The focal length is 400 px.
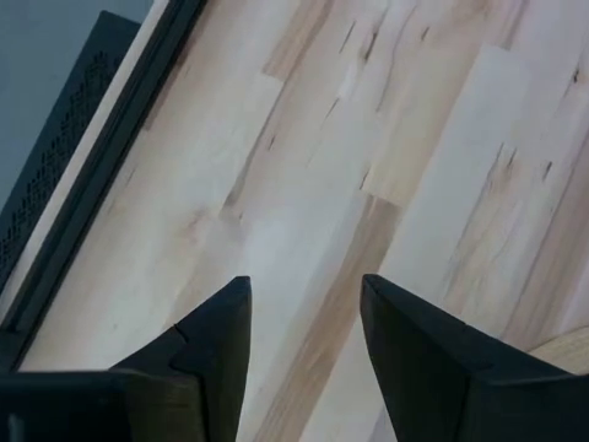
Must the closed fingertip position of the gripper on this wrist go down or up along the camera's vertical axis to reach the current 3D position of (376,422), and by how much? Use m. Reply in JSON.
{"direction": "down", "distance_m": 0.128}

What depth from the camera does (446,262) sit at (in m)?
0.306

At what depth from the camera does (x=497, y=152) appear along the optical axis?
0.315 metres

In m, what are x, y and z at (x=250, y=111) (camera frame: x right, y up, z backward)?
(-0.037, 0.091, -0.331)

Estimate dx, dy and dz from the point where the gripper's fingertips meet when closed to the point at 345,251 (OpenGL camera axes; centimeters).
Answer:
(3.6, -0.3, -20.1)

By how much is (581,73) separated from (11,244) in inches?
29.67

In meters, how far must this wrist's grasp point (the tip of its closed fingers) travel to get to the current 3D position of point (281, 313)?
0.204

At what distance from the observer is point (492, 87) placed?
0.322 metres

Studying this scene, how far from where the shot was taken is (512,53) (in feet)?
1.067

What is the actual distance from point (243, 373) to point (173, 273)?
239mm

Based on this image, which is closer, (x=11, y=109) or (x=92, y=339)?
(x=92, y=339)

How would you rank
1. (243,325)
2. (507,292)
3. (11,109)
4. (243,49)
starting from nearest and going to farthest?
1. (243,325)
2. (507,292)
3. (243,49)
4. (11,109)

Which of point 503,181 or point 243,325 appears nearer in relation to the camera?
point 243,325

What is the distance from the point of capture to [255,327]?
307 millimetres

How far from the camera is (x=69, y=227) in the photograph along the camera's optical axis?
311 mm

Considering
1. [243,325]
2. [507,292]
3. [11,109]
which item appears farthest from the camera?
[11,109]

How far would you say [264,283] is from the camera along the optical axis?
12.25 inches

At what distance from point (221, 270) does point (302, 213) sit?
0.079 m

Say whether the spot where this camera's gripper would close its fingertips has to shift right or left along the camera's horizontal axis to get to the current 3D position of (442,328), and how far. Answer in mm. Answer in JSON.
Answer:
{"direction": "right", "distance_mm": 24}

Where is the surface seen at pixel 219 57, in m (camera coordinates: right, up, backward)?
(-0.065, 0.141, -0.339)

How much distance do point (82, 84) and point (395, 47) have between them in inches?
21.24

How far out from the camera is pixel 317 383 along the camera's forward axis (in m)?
0.299

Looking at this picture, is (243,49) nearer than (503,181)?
No

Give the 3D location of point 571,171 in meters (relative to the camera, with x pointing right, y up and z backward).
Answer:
(0.207, 0.037, -0.310)

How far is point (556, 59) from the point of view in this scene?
32.2 centimetres

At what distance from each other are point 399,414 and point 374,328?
2.0 cm

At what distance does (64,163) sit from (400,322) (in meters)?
0.672
